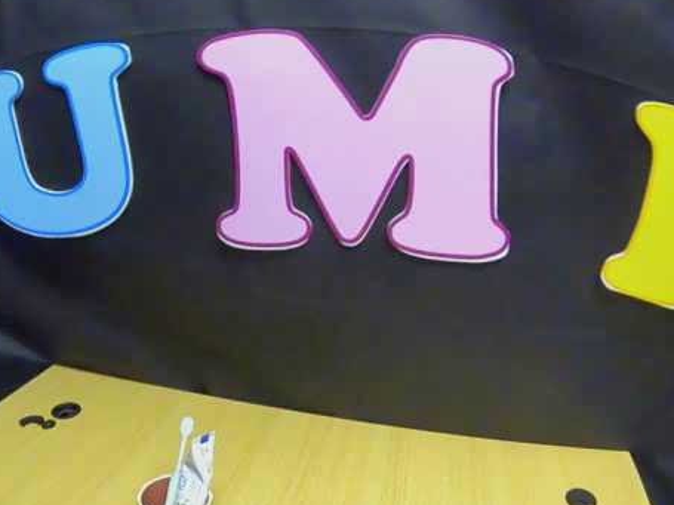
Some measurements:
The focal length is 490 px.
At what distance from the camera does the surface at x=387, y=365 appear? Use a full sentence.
The camera sees the surface at x=387, y=365 at a depth of 26.3 in.
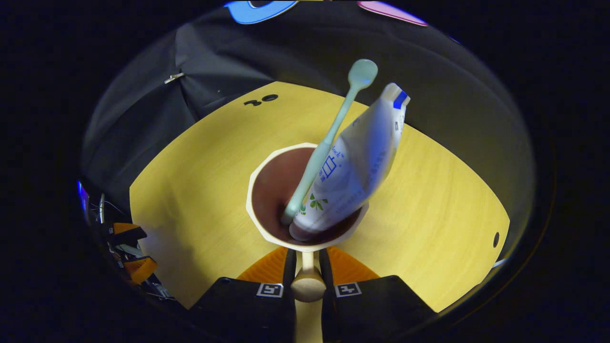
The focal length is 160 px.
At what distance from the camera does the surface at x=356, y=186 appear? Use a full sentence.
The camera sees the surface at x=356, y=186 at a depth of 3.0 in.
